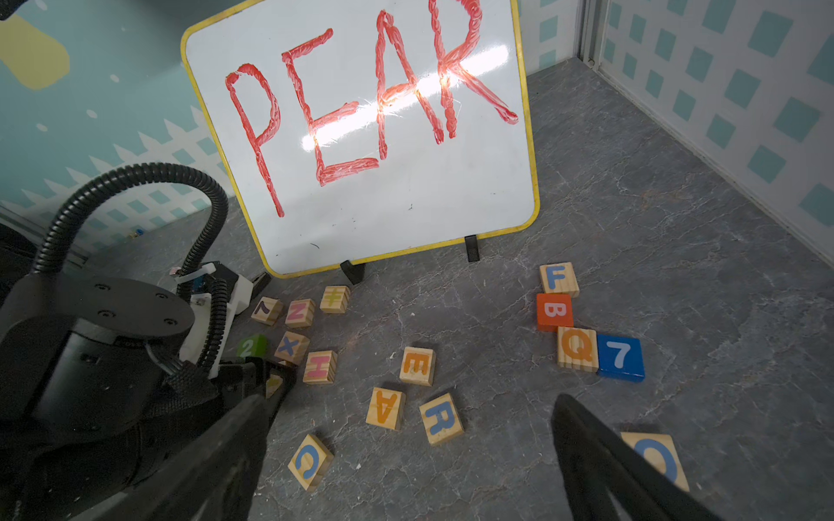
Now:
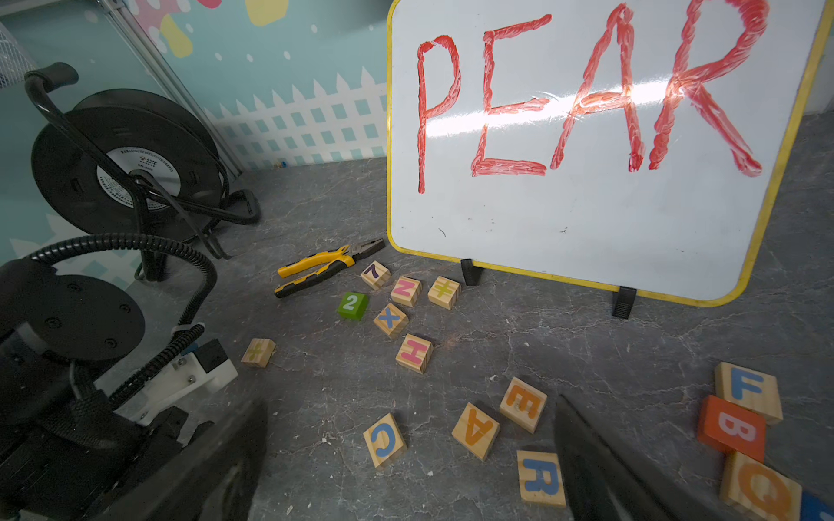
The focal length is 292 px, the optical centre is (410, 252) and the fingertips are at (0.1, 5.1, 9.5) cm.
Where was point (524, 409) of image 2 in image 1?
[418, 370]
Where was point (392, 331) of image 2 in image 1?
[294, 357]
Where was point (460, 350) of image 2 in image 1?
[361, 345]
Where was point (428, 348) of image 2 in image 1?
[331, 357]
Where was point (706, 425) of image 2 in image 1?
[539, 317]
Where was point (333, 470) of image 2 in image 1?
[269, 517]
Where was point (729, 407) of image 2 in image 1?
[549, 297]
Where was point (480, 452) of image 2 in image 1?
[392, 424]
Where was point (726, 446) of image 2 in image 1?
[553, 326]
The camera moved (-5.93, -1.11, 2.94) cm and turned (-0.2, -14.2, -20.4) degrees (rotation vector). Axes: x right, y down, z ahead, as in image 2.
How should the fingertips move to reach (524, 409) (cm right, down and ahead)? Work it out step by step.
In image 1: (418, 370)
Lens distortion: small
Without the rotation = (418, 370) rotated by (0.2, 14.2, 20.4) degrees = (448, 379)
Parallax in x = 448 - 524 = -76 px
Pixels from centre = 448 - 410 = 38 px
Depth = (focal length × move right - pixels from centre × move ahead) / parallax = (292 × (-5.93) - 38 × 2.94) / (-76) = (-1731.56 - 111.72) / (-76) = -1843.28 / (-76) = 24.3 cm
Right of the camera ≈ 9.5 cm
Down from the camera ≈ 12.3 cm
Offset = (right, down, depth) - fingertips = (9.5, 12.3, 24.3) - (0.1, 5.1, 9.5) = (9.4, 7.2, 14.8) cm
Between the fingers? no
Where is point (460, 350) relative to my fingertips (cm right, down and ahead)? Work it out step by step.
In image 1: (361, 345)
Lens distortion: small
Without the rotation = (361, 345) rotated by (0.2, 14.2, 20.4) degrees = (404, 332)
Parallax in x = 404 - 460 = -56 px
Pixels from centre = 404 - 410 = -6 px
Depth = (focal length × move right - pixels from centre × move ahead) / parallax = (292 × (-5.93) - (-6) × 2.94) / (-56) = (-1731.56 - (-17.64)) / (-56) = -1713.92 / (-56) = 30.6 cm
Right of the camera ≈ 5.3 cm
Down from the camera ≈ 9.6 cm
Offset = (right, down, depth) - fingertips = (5.3, 9.6, 30.6) - (0.1, 5.1, 9.5) = (5.2, 4.5, 21.1) cm
Between the fingers? no
